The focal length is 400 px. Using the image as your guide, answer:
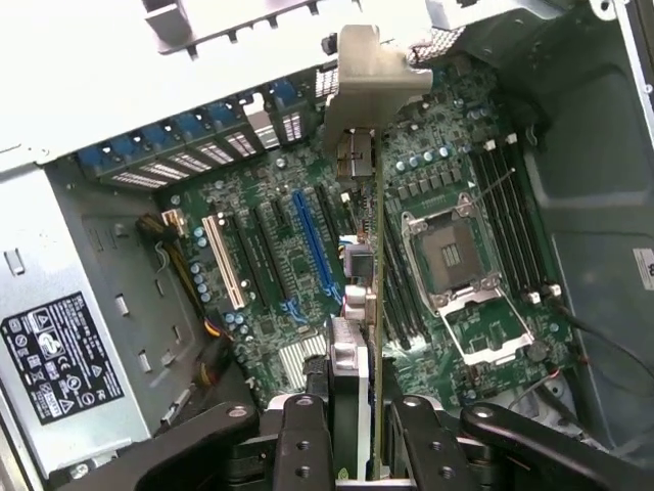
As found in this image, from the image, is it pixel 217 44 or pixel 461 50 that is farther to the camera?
pixel 217 44

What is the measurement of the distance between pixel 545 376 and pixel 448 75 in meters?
0.290

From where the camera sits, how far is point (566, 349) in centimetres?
38.5

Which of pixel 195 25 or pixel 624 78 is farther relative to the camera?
pixel 195 25

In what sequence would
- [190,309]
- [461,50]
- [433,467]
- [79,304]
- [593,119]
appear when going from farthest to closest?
1. [190,309]
2. [461,50]
3. [593,119]
4. [79,304]
5. [433,467]

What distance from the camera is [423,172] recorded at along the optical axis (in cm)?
36.7

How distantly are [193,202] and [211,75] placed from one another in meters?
0.171

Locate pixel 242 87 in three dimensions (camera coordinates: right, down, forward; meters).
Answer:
(-0.044, -0.086, 0.211)

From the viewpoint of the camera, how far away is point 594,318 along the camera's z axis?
13.64 inches

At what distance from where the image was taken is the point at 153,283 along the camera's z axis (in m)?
0.303

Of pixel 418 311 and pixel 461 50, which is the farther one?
pixel 418 311

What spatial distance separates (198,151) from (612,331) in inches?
13.98

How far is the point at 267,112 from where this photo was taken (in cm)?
25.4

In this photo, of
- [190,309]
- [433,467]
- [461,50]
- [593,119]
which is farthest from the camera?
[190,309]

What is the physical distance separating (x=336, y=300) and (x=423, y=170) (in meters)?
0.142

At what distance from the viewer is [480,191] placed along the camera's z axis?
14.56 inches

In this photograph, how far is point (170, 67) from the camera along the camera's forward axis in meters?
0.374

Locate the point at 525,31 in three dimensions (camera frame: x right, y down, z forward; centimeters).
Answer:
(12.8, -14.0, 25.4)

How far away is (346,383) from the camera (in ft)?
0.397

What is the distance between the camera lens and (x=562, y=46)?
0.269 meters

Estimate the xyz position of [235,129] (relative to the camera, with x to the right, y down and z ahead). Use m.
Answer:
(-0.058, -0.078, 0.259)

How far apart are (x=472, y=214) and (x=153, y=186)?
282mm

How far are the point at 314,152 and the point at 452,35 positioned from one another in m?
0.143
